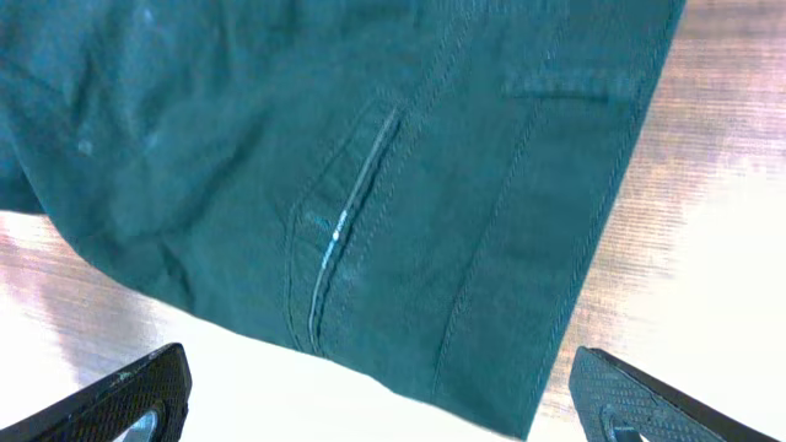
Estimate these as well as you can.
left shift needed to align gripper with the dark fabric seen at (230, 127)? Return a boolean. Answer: true
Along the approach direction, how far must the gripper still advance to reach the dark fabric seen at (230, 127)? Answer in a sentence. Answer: To be level with the dark fabric seen at (230, 127), the gripper must still advance 14.2 cm.
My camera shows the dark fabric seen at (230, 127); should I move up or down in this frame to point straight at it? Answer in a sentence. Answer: In this camera frame, the fingers aim at the dark fabric seen at (230, 127) once they move up.
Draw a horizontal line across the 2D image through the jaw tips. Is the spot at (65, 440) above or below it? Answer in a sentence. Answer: The spot at (65, 440) appears below the jaw tips in the 2D image.
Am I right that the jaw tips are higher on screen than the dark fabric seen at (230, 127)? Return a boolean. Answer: False.
